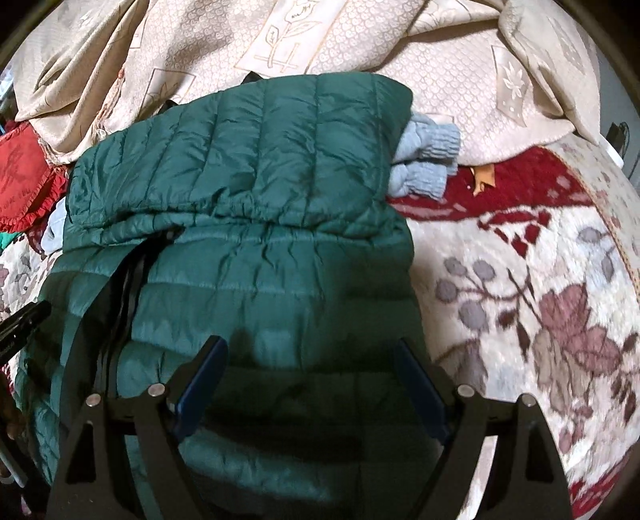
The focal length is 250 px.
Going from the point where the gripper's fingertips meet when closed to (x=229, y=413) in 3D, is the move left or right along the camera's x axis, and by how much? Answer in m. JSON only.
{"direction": "left", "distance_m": 0.043}

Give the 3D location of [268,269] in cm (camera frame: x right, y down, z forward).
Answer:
(-2.8, -0.2, 16.1)

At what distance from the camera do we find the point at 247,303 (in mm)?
146

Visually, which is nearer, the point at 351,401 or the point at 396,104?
the point at 351,401

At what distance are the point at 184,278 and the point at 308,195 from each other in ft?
0.347

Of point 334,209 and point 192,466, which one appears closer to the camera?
point 192,466

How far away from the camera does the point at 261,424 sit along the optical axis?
0.342 feet

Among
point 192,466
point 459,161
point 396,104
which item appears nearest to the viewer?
point 192,466

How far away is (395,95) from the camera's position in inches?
6.87

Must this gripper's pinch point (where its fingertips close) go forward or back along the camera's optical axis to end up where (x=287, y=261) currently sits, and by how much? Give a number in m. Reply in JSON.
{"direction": "forward", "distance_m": 0.036}

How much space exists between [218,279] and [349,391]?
108mm

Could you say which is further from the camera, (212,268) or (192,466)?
(212,268)

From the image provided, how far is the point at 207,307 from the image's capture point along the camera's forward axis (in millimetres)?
144

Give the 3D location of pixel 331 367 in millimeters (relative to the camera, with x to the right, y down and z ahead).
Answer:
(11, 50, 121)

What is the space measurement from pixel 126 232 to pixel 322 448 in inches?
9.87

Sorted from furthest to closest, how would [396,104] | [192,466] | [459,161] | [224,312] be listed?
[459,161]
[396,104]
[224,312]
[192,466]

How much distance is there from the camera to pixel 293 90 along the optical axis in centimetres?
17.9

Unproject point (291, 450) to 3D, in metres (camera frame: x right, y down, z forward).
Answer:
(-0.009, 0.087, 0.097)

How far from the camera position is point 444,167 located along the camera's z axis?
22.7cm

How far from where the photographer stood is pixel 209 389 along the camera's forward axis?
0.086m

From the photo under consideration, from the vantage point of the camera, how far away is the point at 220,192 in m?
0.167

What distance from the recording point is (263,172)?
171 mm

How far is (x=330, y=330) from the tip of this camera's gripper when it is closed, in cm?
1.2

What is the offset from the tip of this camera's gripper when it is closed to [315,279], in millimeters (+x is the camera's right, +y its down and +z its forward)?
(2, -32, 26)

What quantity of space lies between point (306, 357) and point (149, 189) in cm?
18.5

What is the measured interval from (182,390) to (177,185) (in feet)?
0.528

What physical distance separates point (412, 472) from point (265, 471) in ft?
0.243
